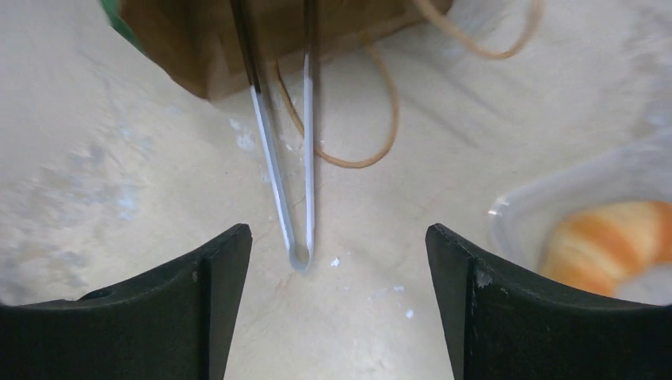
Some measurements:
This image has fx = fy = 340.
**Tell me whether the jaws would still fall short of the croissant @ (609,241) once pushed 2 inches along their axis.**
no

